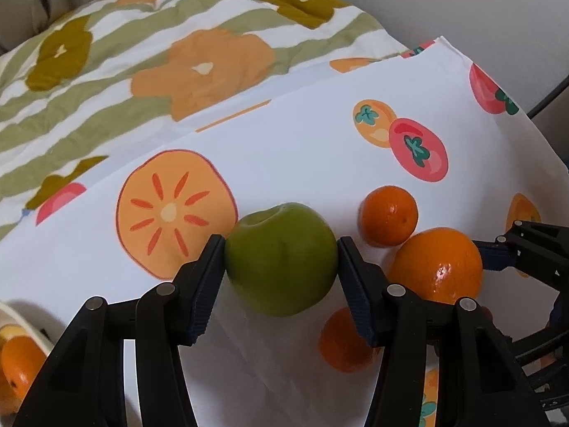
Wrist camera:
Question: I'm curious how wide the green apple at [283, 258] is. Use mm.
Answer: about 48 millimetres

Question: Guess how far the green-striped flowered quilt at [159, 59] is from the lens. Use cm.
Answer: about 45.2 centimetres

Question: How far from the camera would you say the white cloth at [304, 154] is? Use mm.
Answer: about 179 millimetres

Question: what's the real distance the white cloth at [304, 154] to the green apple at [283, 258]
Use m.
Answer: about 0.099 metres

